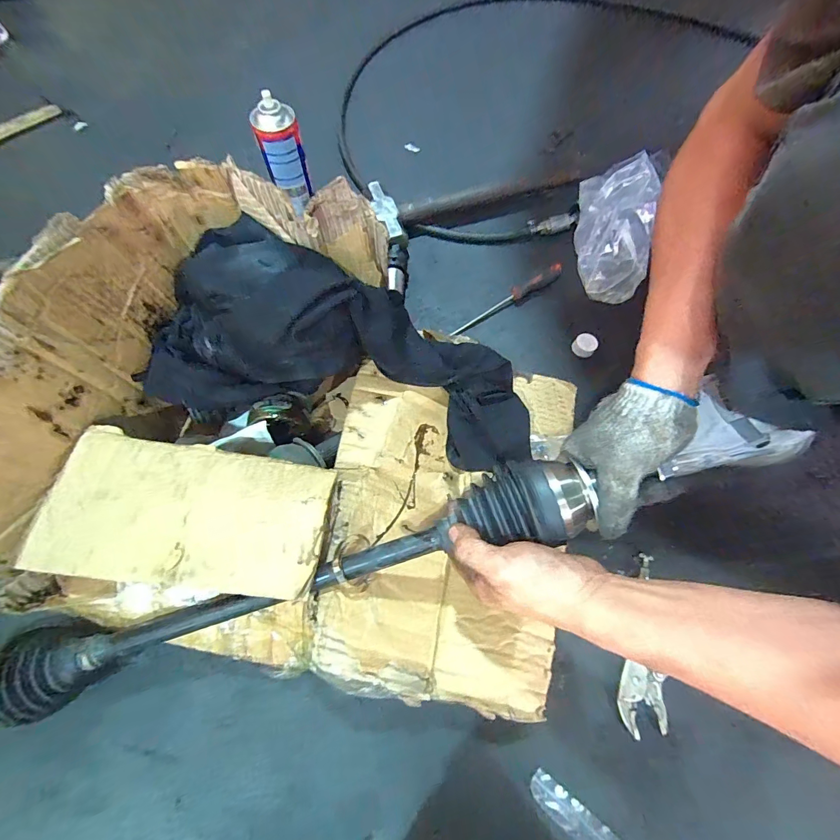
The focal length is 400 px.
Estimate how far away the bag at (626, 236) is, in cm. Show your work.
Edge pixels: (642, 150), (613, 304)
Actual size: about 23.6 cm
Apparent size = sqrt((642 - 613)^2 + (304 - 150)^2) = 157 px
Depth = focal length * actual size / apparent size = 400 * 23.6 / 157 = 60.1 cm
